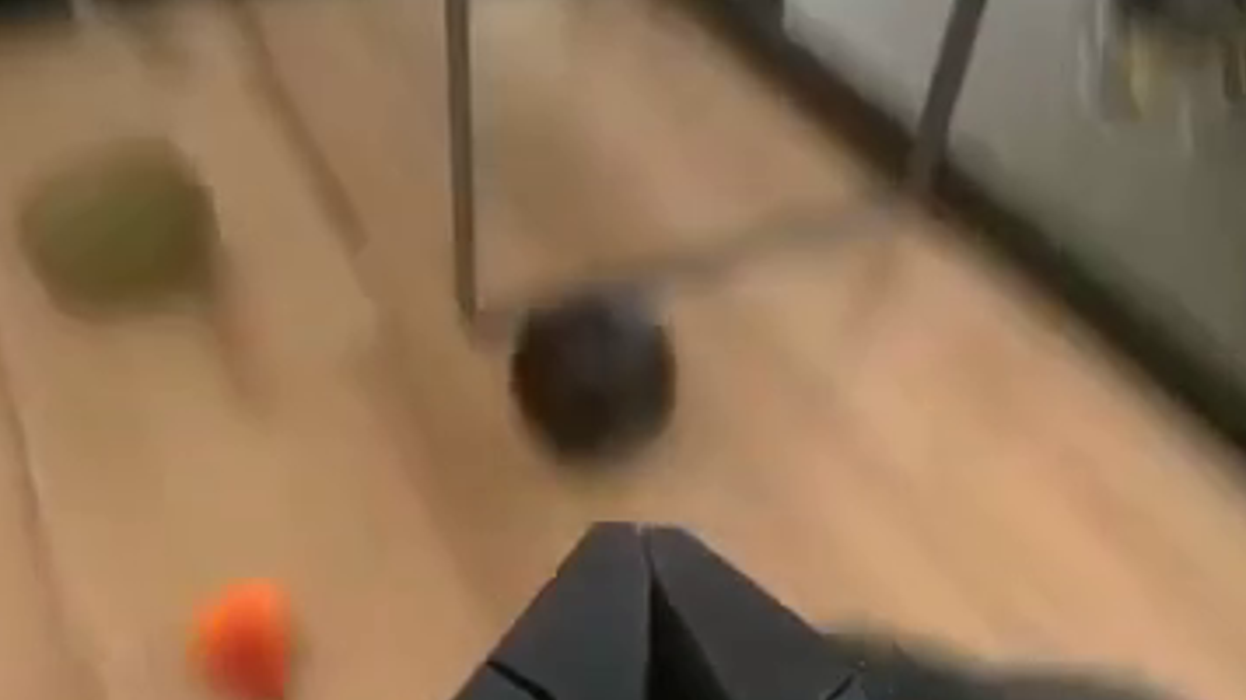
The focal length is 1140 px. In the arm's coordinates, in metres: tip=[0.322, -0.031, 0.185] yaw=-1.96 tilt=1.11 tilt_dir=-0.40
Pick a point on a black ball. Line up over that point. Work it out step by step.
Black ball: at (593, 362)
Spot straight below the gripper: below the image
Offset right in the image ≈ 0.009 m
Offset up in the image ≈ 0.192 m
Image right, in the arm's axes = (cos(yaw), sin(yaw)) = (cos(-1.96), sin(-1.96)) = (-0.379, -0.925)
Image up, in the arm's axes = (-sin(yaw), cos(yaw)) = (0.925, -0.379)
Move = offset right * image right + offset up * image up = 0.009 * (-0.379, -0.925) + 0.192 * (0.925, -0.379) = (0.174, -0.081) m
Target = tip + move = (0.322, -0.031) + (0.174, -0.081) = (0.496, -0.112) m
Length of the move = sqrt(0.174^2 + (-0.081)^2) = 0.192 m
Lined up to begin with (within 0.02 m)? 0.192 >= 0.02, so no
